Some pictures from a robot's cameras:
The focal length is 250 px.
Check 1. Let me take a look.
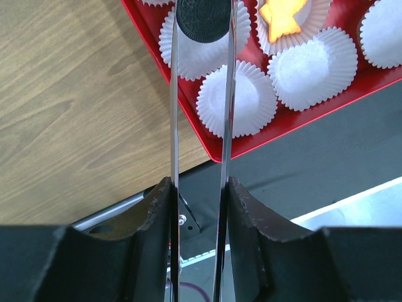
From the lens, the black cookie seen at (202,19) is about 12 cm away.
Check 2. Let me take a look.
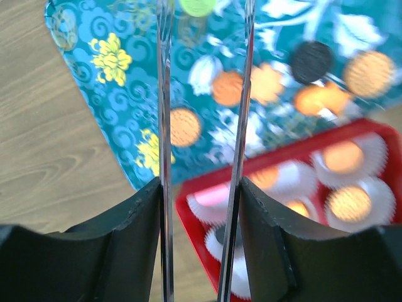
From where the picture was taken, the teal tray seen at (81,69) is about 31 cm away.
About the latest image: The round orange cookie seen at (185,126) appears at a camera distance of 30 cm.
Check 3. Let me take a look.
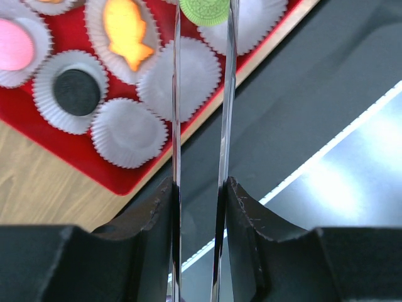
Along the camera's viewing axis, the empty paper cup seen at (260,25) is 22 cm out.
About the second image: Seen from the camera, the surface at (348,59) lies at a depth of 27 cm.
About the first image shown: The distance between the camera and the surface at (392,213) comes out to 32 cm.
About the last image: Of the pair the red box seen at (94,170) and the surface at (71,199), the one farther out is the surface at (71,199).
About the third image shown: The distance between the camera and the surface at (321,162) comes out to 30 cm.
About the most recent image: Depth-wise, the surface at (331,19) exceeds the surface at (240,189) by 12 cm.
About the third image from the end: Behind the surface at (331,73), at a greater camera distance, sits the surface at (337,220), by 9 cm.
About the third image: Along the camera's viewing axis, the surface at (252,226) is 8 cm out.
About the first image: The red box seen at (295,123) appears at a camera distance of 22 cm.
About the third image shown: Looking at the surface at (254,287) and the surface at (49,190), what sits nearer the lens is the surface at (254,287).
